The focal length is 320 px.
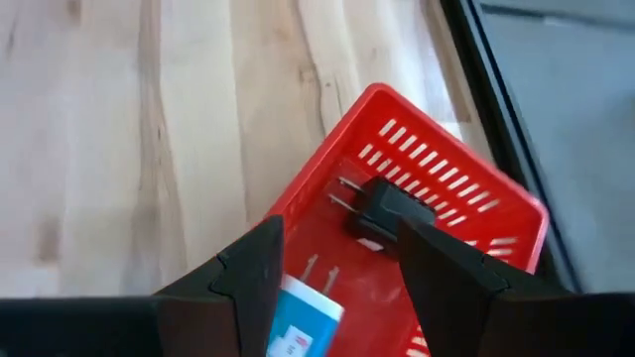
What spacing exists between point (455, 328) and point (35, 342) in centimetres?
7.4

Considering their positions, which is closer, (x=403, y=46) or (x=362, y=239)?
(x=362, y=239)

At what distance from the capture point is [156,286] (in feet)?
0.525

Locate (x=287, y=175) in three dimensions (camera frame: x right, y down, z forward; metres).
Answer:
(-0.017, -0.002, 0.198)

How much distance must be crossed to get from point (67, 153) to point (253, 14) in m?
0.149

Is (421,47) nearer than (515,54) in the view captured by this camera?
Yes

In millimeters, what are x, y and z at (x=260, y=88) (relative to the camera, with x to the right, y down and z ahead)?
(-36, -59, 213)

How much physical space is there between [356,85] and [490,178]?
0.372 feet

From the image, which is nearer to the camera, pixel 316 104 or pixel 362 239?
pixel 362 239

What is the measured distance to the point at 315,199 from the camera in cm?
19.6

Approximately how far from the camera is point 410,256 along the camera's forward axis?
0.094 metres

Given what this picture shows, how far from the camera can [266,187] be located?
192mm

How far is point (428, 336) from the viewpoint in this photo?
8.5 centimetres

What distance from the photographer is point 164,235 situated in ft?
0.553

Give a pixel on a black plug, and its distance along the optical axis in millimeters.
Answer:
(382, 202), 184 millimeters

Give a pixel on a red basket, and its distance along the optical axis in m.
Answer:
(427,188), 0.192 m

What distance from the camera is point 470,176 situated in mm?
170

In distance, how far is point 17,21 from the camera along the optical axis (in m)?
0.186

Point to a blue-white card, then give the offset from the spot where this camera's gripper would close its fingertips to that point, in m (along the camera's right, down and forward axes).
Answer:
(303,317), offset (-0.016, 0.043, 0.034)

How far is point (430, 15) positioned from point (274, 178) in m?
0.208
